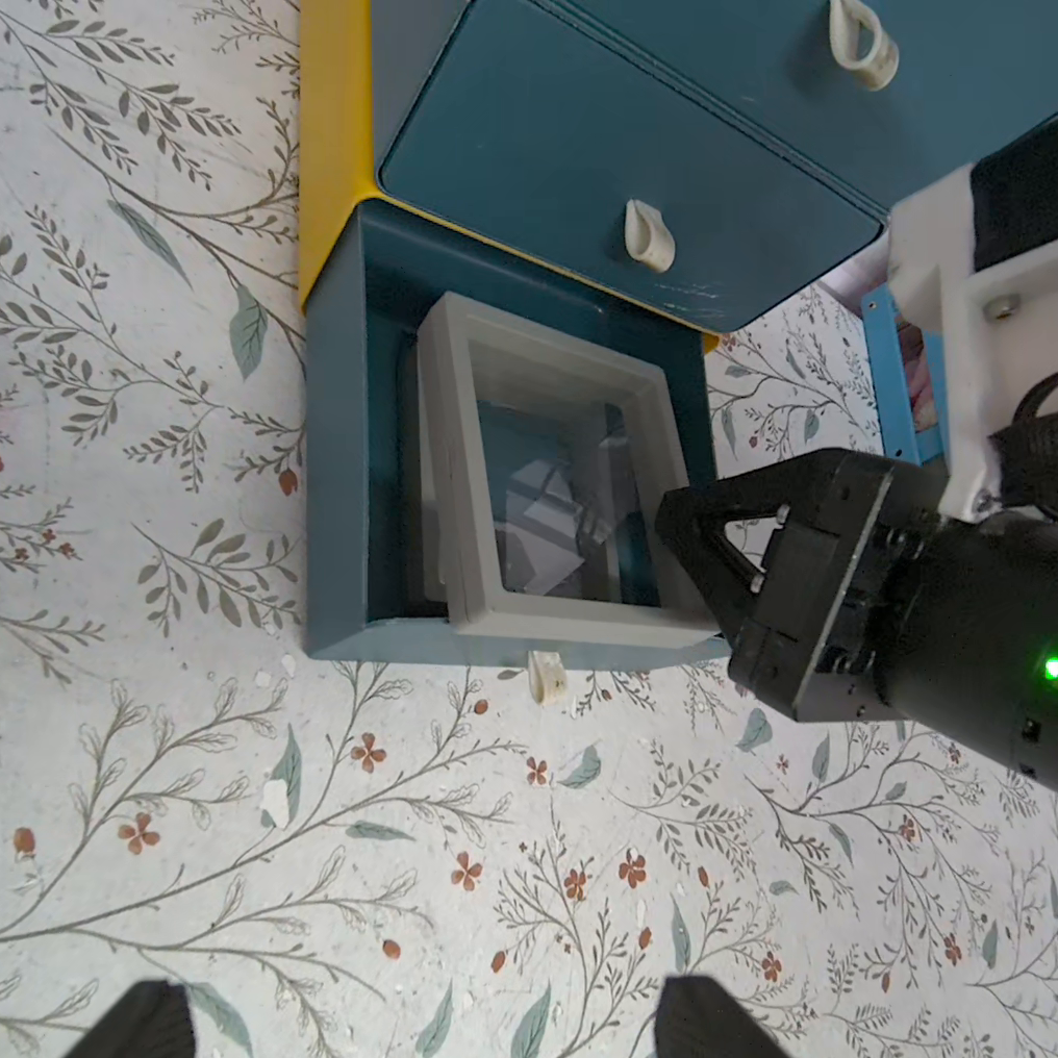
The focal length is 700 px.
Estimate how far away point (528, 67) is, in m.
0.196
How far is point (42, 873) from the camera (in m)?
0.213
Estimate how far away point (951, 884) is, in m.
0.448
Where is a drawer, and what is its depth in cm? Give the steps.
Location: (542, 132)
Edge pixels: (582, 277), (685, 97)
Size in pixels = √((685 − 582)² + (277 − 97)²) = 207 px
True size ≈ 6.8 cm
Depth = focal length × true size ÷ size in pixels = 700 × 6.8 ÷ 207 = 23.0 cm
